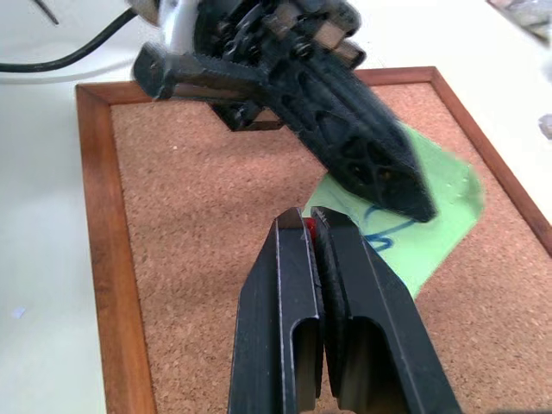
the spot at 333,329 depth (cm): 6.4
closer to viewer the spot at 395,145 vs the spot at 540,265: spot at 395,145
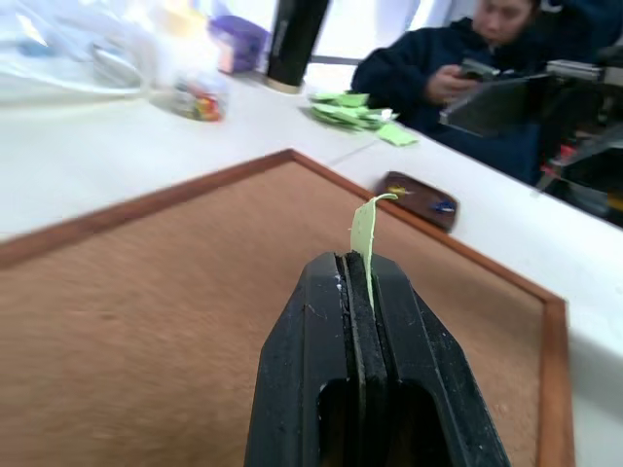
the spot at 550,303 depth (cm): 31.9
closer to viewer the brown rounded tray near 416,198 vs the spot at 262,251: spot at 262,251
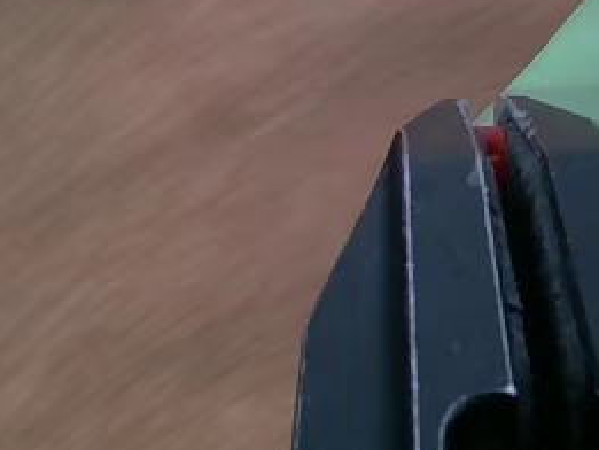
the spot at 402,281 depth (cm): 6.9
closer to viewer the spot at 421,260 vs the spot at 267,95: spot at 421,260
